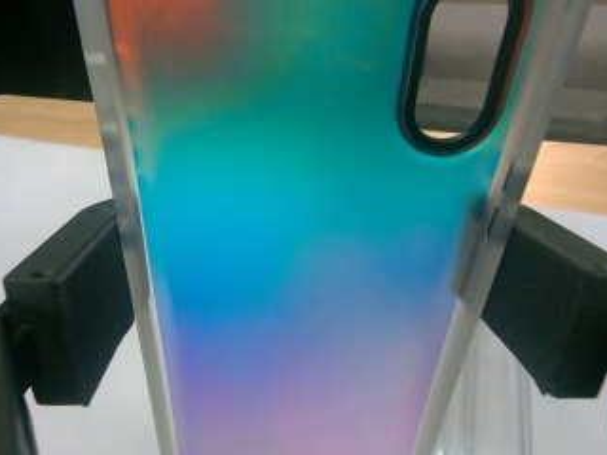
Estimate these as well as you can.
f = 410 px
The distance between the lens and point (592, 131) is 139.9 centimeters.
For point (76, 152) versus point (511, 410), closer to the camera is point (511, 410).
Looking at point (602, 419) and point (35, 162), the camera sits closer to point (602, 419).
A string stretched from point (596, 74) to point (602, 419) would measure 174.0 centimeters.
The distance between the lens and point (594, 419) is 21.6 centimeters.
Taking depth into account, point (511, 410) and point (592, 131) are 149.2 centimeters apart.
